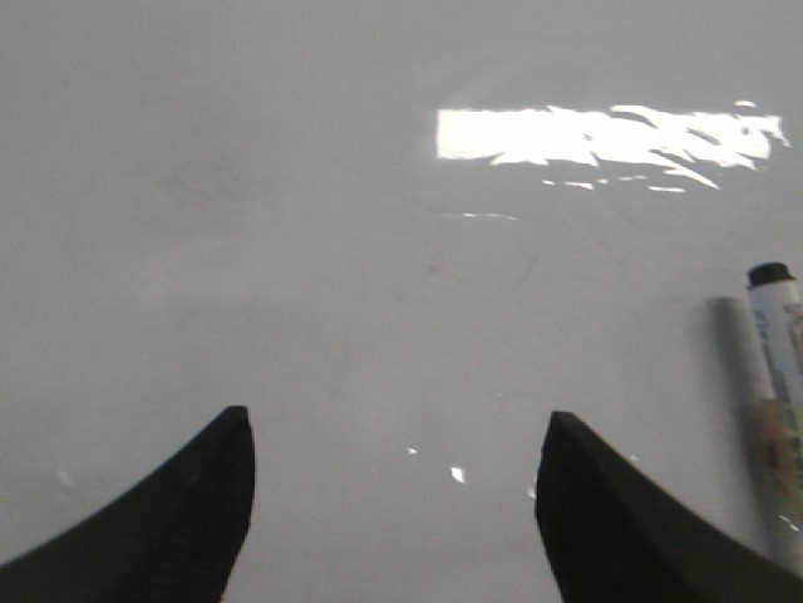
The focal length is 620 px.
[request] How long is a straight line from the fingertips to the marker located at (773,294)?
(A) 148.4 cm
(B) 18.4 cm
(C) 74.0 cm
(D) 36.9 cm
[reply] B
